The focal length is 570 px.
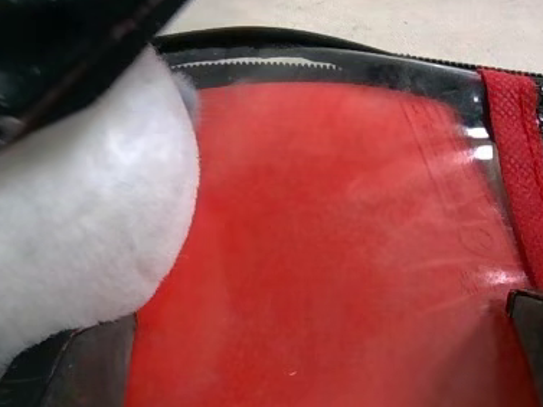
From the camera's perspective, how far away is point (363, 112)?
12.8 cm

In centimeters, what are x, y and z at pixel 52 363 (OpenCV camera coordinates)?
(-2.6, 1.9, 6.7)

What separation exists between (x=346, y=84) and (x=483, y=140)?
0.033 metres

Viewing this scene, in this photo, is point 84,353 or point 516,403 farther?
point 516,403

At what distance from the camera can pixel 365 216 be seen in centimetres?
11.4

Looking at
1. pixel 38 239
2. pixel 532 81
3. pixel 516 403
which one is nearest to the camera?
pixel 38 239

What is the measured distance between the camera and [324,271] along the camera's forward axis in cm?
10.8

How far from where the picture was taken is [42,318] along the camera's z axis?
73 mm

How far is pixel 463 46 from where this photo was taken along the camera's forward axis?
0.159m

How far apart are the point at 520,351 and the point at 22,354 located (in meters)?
0.085

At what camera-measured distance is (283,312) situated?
10.6 centimetres

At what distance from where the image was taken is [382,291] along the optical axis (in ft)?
0.358

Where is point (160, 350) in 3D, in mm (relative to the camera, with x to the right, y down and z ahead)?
(-20, 26, 101)

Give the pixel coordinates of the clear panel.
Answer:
[329, 265]

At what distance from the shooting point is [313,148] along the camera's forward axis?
0.122 metres

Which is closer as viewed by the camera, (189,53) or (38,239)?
(38,239)

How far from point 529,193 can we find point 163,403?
85 mm

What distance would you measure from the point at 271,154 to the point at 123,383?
0.055 m
